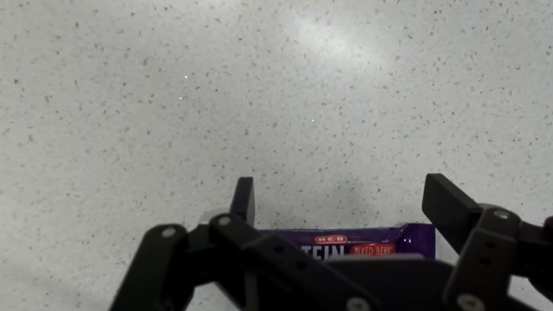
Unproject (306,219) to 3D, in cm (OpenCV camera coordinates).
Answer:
(2.0, 4.8, 22.7)

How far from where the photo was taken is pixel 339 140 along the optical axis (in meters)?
0.22

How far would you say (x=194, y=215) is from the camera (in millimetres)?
221

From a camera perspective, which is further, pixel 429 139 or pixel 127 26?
pixel 429 139

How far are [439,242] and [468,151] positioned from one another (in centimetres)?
7.0

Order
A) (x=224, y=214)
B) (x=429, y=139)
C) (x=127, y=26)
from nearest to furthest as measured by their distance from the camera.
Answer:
(x=224, y=214) → (x=127, y=26) → (x=429, y=139)

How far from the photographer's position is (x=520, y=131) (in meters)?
0.23

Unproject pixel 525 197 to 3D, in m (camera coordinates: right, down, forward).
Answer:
(0.183, 0.034, 0.234)

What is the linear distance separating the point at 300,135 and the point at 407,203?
0.306 feet

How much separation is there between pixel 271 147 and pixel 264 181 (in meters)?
0.02

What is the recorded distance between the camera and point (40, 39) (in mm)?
203

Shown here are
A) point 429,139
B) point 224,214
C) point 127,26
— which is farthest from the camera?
point 429,139

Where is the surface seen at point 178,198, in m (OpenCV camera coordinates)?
(-0.070, 0.033, 0.220)

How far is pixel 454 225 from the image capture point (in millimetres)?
131

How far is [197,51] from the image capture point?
209 millimetres

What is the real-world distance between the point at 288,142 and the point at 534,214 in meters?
0.19

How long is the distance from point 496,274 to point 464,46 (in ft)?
0.63

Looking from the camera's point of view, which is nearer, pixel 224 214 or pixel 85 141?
pixel 224 214

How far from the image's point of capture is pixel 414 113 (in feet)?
0.73

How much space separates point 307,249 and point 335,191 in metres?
0.04

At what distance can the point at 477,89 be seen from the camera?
0.732 ft

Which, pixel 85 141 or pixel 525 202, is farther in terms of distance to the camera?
pixel 525 202

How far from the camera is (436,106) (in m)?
0.22
